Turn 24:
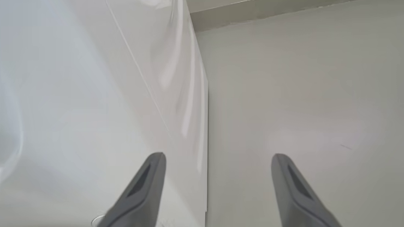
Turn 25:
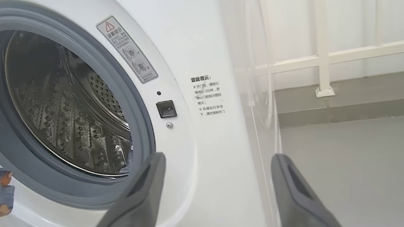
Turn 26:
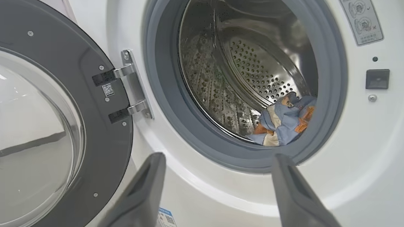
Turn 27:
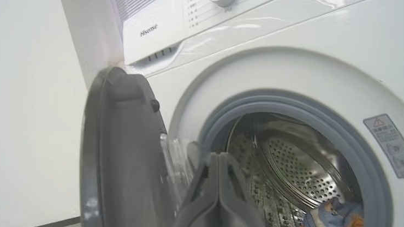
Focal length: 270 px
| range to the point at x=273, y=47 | 34.9 cm |
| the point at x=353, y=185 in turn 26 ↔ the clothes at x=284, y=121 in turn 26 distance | 16.3 cm |
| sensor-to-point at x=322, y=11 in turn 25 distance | 90.9 cm |
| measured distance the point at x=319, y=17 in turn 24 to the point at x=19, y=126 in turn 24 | 85.8 cm |
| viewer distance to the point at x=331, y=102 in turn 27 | 32.9 cm |
